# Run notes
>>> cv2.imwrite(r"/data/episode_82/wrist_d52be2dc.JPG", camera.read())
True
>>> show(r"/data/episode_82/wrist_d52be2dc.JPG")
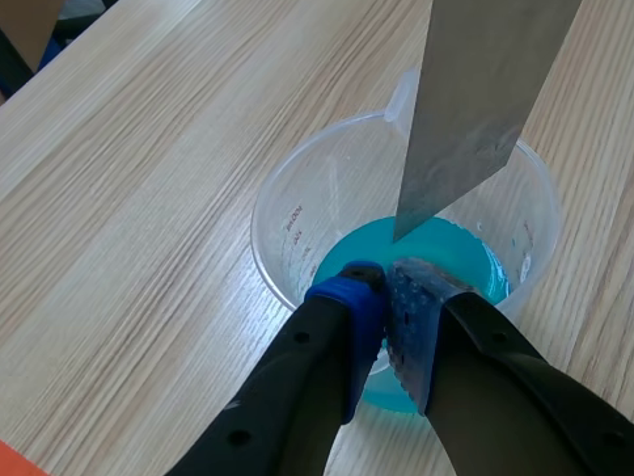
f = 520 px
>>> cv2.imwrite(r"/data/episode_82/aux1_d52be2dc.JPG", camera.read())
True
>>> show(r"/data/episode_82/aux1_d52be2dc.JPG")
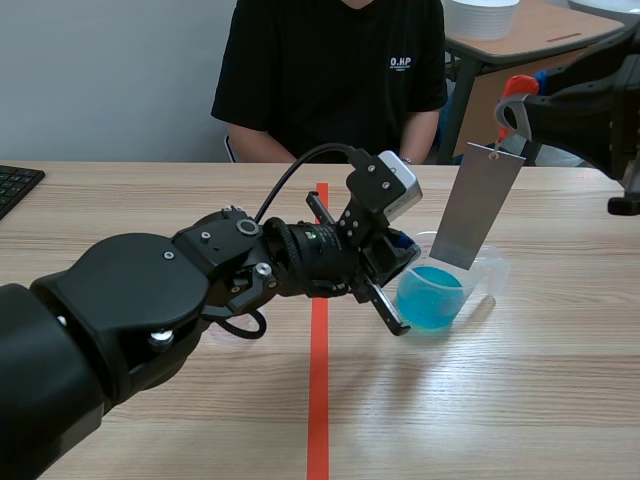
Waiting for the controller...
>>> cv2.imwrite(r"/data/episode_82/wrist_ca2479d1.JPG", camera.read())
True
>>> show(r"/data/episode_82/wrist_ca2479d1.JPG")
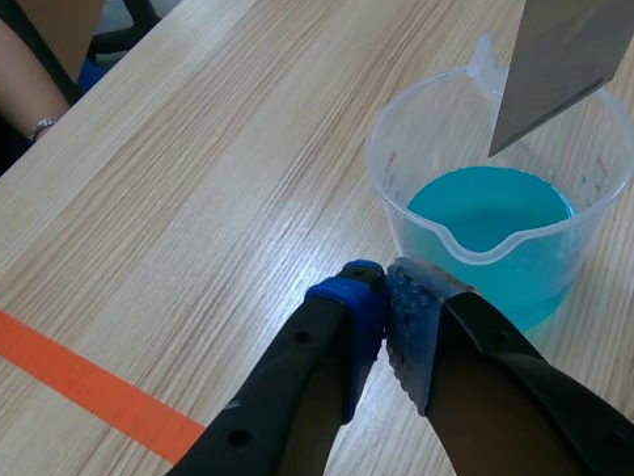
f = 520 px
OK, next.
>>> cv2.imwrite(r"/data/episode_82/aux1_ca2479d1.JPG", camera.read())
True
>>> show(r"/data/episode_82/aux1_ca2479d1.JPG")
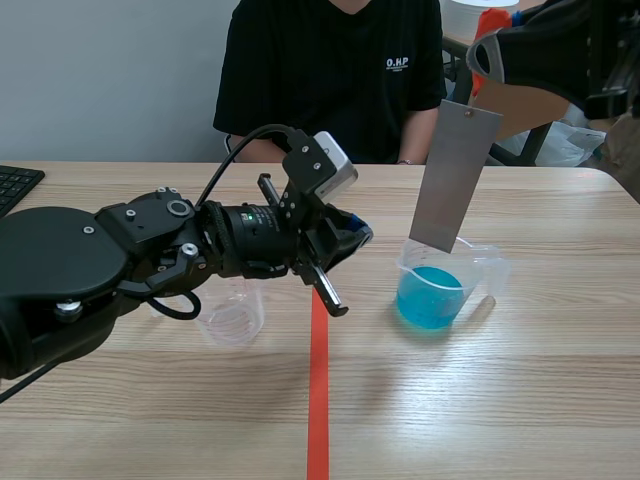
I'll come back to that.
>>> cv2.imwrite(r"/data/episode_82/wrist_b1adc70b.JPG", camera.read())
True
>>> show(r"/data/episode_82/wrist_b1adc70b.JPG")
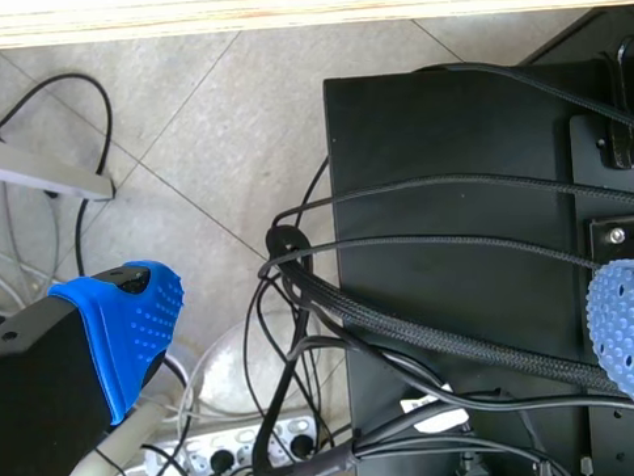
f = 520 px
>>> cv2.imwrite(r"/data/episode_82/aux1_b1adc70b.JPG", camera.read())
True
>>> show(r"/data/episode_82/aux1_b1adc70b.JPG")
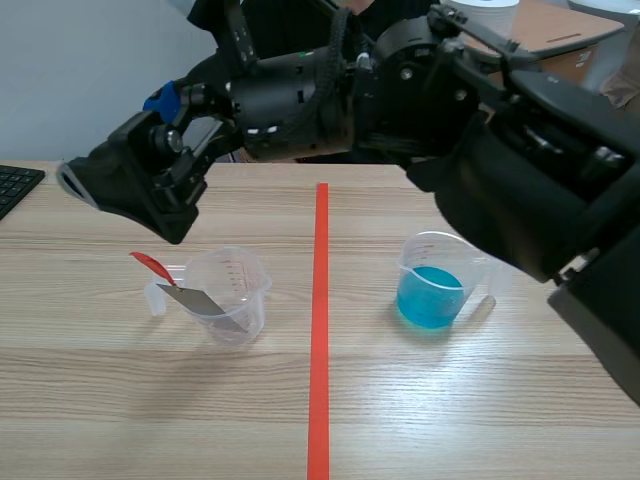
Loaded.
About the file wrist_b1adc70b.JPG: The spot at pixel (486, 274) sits 342 mm from the camera.
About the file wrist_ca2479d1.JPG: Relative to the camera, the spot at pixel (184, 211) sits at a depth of 318 mm.
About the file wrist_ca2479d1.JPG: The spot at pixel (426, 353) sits 105 mm from the camera.
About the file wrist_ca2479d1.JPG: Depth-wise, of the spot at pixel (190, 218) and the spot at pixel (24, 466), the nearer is the spot at pixel (24, 466).
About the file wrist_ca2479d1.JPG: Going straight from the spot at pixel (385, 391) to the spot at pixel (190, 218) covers 160 mm.
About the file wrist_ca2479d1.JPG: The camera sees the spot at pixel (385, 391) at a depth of 226 mm.
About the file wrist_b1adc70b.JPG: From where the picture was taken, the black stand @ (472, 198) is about 342 mm away.
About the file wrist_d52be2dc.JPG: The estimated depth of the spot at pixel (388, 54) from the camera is 340 mm.
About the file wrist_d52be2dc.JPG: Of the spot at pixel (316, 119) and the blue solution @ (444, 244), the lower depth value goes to the blue solution @ (444, 244).
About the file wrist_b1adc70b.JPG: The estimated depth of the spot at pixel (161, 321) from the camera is 107 mm.
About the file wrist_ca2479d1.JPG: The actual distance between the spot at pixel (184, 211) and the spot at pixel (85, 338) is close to 91 mm.
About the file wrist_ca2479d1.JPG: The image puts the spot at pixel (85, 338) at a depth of 278 mm.
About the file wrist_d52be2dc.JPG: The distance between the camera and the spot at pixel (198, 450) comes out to 65 mm.
